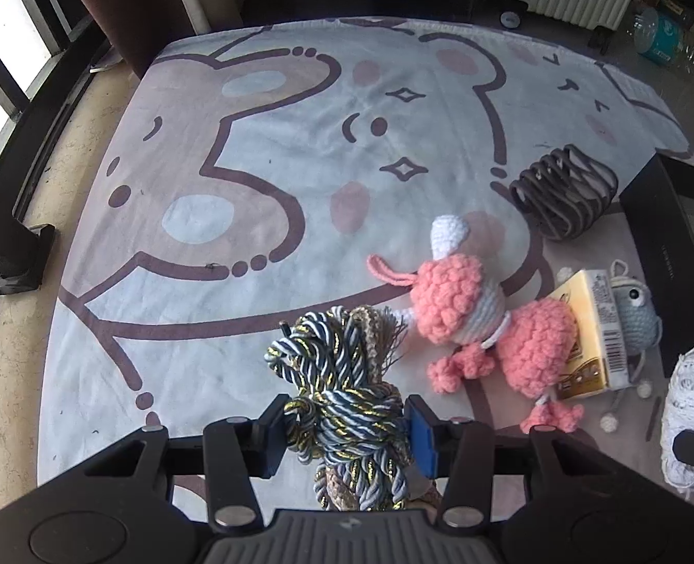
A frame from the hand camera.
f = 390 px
pixel (x=287, y=14) to the black box near (x=670, y=246) dist: 79.7 centimeters
viewer distance to pixel (x=287, y=14): 67.3 centimeters
estimated depth of pixel (x=83, y=451): 21.9 centimeters
pixel (x=83, y=451) → pixel (x=546, y=444) length: 29.7 centimeters
